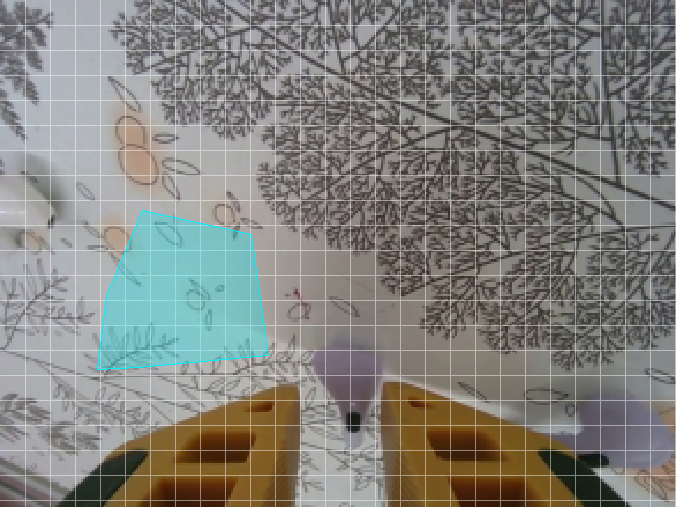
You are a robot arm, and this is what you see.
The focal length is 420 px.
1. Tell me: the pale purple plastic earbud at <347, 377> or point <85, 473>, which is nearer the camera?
pale purple plastic earbud at <347, 377>
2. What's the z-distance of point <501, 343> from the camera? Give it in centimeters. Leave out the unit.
9.1
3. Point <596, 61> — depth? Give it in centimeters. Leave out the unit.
6.5
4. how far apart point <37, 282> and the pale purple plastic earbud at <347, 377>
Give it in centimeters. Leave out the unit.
10.4
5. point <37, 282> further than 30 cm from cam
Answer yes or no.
No
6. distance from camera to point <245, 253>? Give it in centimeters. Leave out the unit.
10.1
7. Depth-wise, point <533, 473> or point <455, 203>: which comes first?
point <533, 473>
